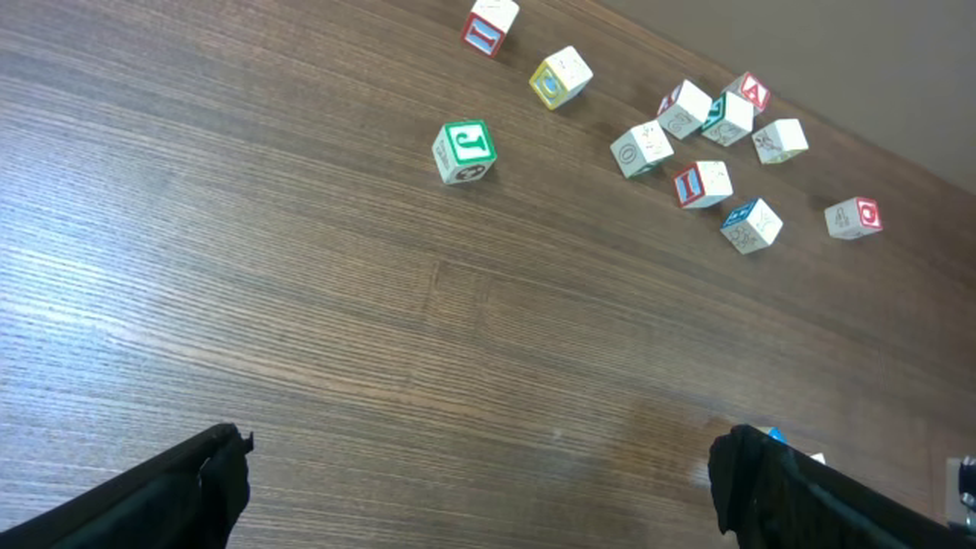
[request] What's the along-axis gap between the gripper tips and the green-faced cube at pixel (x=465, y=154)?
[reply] Around 25 centimetres
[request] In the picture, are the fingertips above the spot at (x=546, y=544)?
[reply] Yes
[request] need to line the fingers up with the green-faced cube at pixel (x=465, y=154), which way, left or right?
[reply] Left
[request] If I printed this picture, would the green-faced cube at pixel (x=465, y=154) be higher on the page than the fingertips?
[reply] Yes
